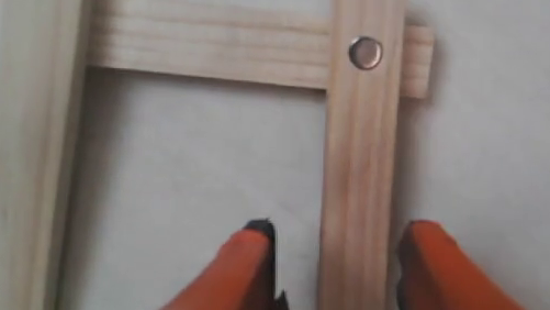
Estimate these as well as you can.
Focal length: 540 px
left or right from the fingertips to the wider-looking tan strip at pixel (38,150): left
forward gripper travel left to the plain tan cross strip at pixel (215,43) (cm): 2.9
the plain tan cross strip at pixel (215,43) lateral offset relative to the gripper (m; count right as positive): -0.031
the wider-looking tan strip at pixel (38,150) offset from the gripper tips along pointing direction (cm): 1.8
